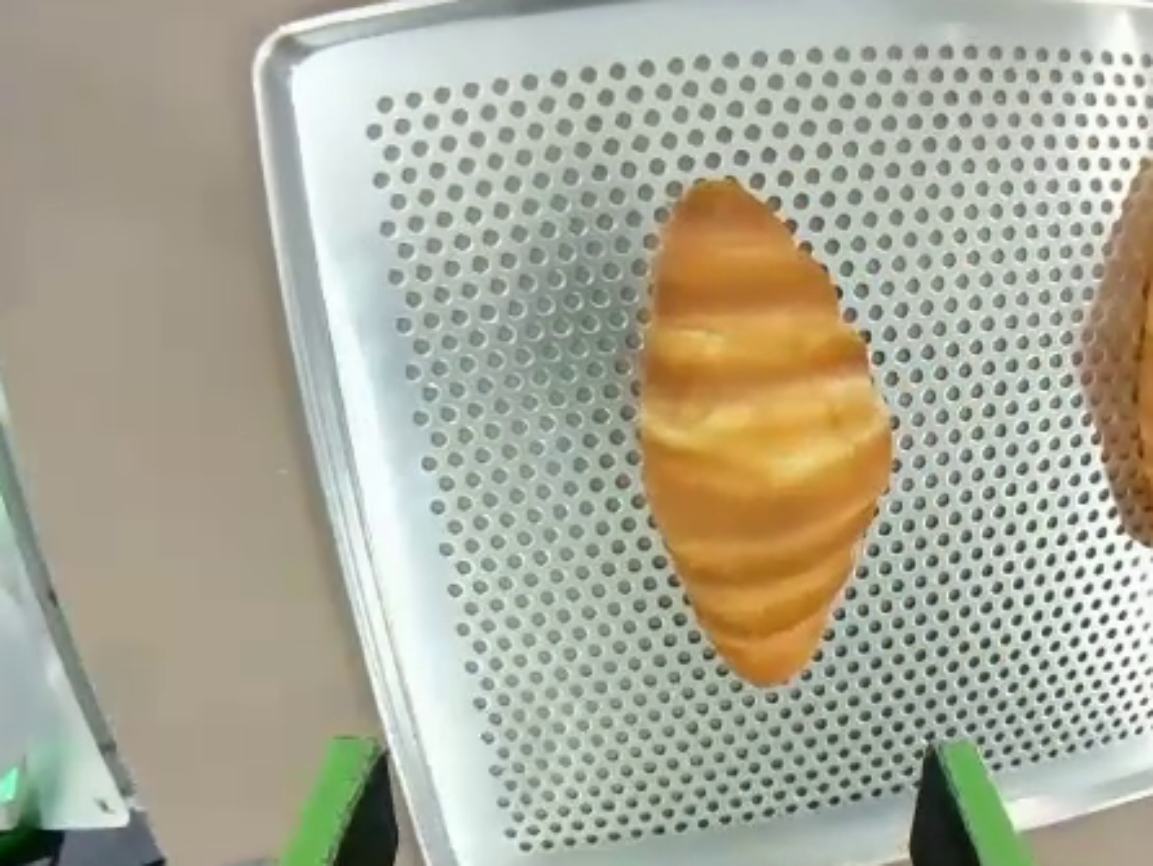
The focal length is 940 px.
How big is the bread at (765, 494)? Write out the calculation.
Real span ≈ 13.8 cm
Opposite edges: (765, 205), (765, 683)
Span in the image = 683 - 205 = 478 px
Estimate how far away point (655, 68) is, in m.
0.242
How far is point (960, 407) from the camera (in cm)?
28.4
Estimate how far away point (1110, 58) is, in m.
0.250
